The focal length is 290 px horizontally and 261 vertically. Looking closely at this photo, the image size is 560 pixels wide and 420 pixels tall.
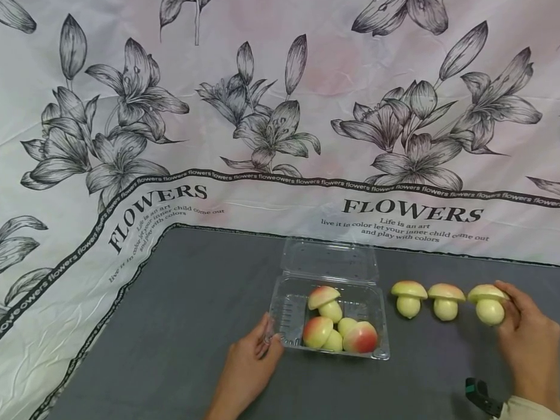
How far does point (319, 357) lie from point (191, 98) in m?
0.56

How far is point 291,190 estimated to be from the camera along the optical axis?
2.182 ft

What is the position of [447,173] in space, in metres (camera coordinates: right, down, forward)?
(0.337, -0.081, 0.578)

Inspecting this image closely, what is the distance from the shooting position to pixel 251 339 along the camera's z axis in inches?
18.41

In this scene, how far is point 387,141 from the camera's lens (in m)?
0.55

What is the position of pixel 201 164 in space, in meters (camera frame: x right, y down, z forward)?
(-0.168, -0.109, 0.634)

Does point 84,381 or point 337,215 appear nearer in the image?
point 84,381

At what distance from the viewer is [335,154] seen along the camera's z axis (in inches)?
22.98

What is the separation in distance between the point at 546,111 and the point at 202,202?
698 millimetres

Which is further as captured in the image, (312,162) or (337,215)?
(337,215)

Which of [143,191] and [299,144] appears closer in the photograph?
[299,144]

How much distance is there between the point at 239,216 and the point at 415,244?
438mm

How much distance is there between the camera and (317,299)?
22.32 inches

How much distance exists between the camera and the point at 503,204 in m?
0.60

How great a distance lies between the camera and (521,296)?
0.46 metres

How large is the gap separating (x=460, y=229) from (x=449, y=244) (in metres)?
0.05

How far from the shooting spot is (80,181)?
46.7 centimetres

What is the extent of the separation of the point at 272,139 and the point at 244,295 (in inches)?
14.26

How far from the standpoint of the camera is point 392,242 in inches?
27.86

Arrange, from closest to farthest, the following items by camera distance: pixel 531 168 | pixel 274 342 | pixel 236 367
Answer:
pixel 236 367, pixel 274 342, pixel 531 168

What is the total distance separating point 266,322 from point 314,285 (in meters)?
0.14

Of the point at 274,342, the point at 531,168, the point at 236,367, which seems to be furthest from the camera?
the point at 531,168

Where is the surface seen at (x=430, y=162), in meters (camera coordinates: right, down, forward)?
(0.300, -0.105, 0.575)
